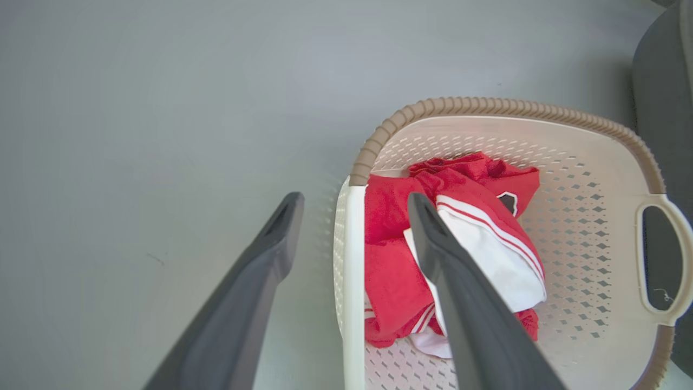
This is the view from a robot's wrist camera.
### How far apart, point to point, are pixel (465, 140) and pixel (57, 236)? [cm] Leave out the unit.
35.6

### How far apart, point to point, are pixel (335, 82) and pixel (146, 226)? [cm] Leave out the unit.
23.3

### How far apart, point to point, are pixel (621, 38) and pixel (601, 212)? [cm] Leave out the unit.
30.6

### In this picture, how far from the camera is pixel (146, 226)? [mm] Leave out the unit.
233

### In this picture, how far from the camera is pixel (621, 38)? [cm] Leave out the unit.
34.5

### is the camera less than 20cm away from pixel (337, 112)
no

